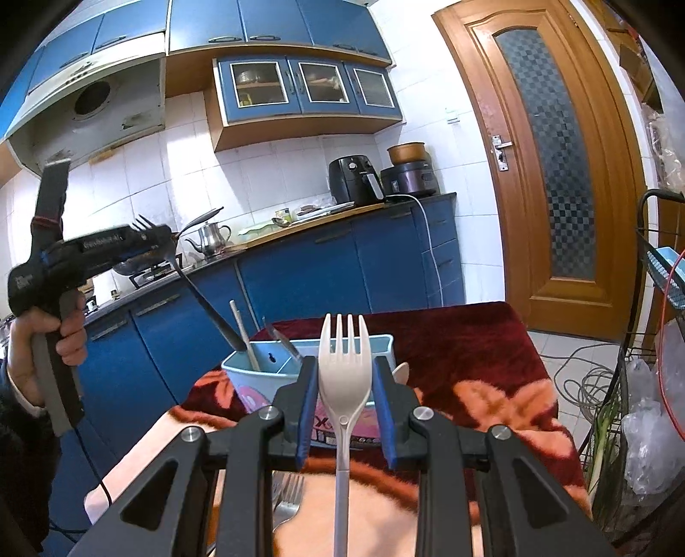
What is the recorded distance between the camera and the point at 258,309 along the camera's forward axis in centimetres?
83.9

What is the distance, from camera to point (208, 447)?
0.066 m

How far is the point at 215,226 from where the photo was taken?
108.1cm

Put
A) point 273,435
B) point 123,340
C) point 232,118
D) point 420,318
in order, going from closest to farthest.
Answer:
1. point 273,435
2. point 420,318
3. point 123,340
4. point 232,118

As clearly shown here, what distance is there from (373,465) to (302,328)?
0.386 m

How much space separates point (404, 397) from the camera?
3.55 inches

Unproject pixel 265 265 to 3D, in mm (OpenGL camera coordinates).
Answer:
(-254, 104, -832)

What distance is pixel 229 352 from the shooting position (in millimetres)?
798

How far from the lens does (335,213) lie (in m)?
1.007

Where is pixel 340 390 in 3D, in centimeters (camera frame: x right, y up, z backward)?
(-0.1, -4.4, -12.0)

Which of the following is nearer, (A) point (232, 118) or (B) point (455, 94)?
(A) point (232, 118)

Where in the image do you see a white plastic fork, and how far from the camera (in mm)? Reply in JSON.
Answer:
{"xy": [344, 368], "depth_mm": 126}

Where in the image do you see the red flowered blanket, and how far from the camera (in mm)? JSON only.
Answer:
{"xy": [471, 342], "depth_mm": 365}

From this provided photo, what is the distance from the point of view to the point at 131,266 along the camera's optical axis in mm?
699

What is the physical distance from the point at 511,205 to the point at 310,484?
1.347 metres

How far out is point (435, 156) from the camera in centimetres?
134.0

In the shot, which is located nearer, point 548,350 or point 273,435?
point 273,435

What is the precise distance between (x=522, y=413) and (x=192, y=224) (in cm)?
104.9

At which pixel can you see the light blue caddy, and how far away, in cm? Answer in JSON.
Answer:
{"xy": [256, 377], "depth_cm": 24.8}

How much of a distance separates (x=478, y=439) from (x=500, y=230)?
1.438 metres
